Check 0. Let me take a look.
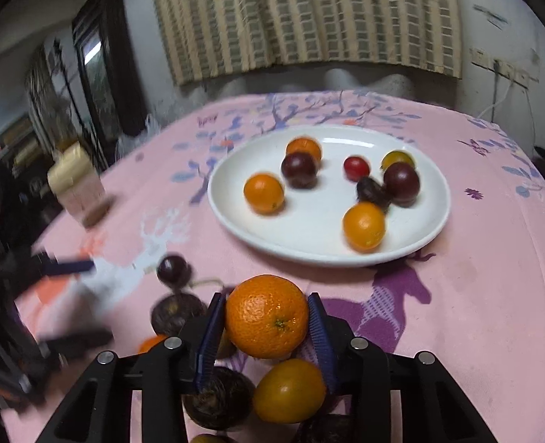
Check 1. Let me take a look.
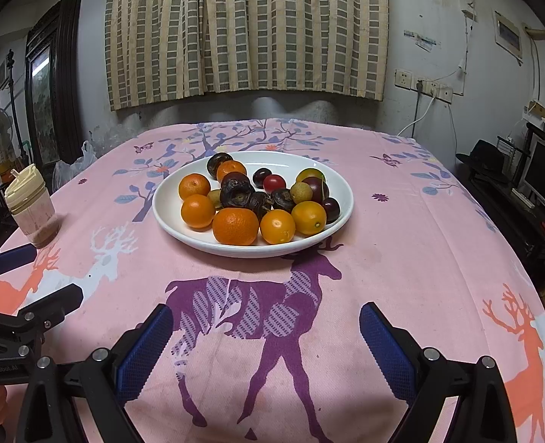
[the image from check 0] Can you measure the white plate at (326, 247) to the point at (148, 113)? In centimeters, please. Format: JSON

{"estimate_cm": 176.3}

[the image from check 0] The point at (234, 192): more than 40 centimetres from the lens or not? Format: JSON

{"estimate": false}

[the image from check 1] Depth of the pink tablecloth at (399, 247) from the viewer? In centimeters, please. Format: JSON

{"estimate_cm": 23.9}

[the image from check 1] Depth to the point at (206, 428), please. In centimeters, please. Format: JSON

{"estimate_cm": 10.2}

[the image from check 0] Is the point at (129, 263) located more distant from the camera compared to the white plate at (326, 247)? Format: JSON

{"estimate": true}

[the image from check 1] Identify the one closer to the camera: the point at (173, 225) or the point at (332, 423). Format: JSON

{"estimate": "point at (332, 423)"}

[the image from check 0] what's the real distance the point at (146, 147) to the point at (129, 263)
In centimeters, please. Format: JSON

{"estimate_cm": 38.5}

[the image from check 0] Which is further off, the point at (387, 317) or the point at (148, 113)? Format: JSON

{"estimate": "point at (148, 113)"}

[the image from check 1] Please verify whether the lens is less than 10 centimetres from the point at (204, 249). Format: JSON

{"estimate": false}

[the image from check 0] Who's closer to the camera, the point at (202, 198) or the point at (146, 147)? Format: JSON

{"estimate": "point at (202, 198)"}

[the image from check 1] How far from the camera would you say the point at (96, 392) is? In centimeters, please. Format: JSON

{"estimate_cm": 3.7}

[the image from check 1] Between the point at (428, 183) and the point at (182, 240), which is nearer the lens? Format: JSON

{"estimate": "point at (182, 240)"}

